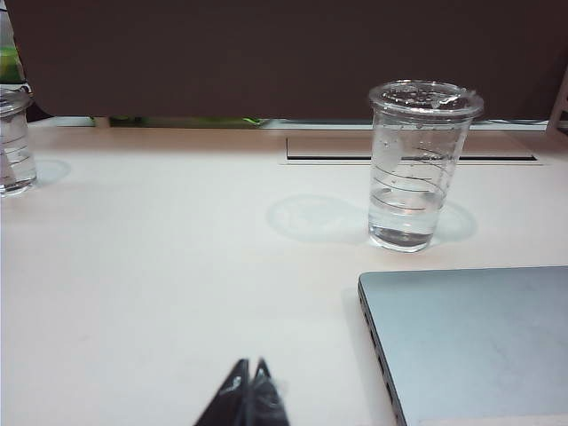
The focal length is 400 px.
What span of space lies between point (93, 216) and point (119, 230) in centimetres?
4.7

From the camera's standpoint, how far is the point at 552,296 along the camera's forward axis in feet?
1.018

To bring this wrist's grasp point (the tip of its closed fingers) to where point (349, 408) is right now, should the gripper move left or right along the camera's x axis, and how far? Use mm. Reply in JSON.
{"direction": "right", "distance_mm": 45}

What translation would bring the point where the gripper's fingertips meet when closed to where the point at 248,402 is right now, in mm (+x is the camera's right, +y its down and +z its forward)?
(-1, 5, -2)

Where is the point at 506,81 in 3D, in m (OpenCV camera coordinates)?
(0.349, -0.216, 0.659)

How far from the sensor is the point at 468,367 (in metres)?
0.252

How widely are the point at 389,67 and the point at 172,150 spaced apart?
0.364 meters

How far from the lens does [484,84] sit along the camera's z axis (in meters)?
0.661

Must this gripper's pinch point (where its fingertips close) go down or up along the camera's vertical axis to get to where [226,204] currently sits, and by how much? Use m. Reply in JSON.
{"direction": "up", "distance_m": 0.049}

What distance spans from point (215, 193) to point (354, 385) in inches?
11.74

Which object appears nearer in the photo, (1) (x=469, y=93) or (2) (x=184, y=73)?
(1) (x=469, y=93)

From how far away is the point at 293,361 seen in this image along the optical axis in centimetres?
27.9

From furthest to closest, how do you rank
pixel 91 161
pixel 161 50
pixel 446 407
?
pixel 161 50 > pixel 91 161 > pixel 446 407

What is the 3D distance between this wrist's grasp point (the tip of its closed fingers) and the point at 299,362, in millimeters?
195

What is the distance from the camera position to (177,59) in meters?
0.632

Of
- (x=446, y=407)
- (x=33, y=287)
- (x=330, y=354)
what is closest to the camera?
(x=446, y=407)

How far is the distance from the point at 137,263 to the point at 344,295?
0.623 ft

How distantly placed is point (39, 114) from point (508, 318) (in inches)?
29.75

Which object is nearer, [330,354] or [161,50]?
[330,354]

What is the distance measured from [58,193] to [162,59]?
0.273 m

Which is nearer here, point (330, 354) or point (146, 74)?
point (330, 354)

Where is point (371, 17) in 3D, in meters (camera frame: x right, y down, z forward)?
(0.119, -0.294, 0.604)

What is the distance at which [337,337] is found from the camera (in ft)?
0.976

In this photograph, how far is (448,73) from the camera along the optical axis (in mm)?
650

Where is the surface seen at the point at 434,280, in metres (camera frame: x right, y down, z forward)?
(0.115, 0.053, 0.325)

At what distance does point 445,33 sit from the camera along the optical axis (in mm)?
618

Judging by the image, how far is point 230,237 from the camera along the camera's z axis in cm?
40.9
